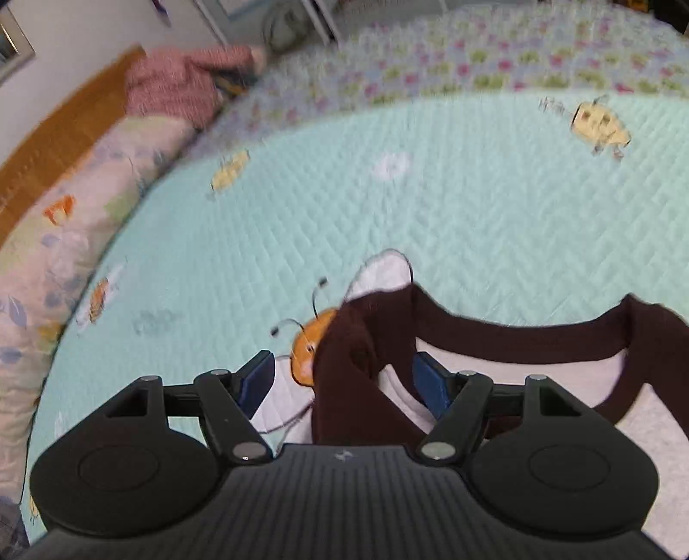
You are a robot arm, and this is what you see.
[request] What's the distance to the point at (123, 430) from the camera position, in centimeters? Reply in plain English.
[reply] About 5.1 cm from the camera.
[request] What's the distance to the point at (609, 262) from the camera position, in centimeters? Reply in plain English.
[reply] About 17.5 cm from the camera.
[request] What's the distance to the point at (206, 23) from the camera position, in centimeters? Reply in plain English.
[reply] About 148.1 cm from the camera.
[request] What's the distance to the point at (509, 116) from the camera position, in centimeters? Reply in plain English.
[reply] About 31.1 cm from the camera.
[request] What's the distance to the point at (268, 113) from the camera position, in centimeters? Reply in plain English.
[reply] About 65.9 cm from the camera.
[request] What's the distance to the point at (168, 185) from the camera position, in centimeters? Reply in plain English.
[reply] About 67.6 cm from the camera.
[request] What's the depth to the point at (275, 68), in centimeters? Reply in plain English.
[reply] The point at (275, 68) sits about 99.3 cm away.
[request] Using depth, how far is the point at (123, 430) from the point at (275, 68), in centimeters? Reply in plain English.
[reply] Roughly 127.5 cm in a straight line.
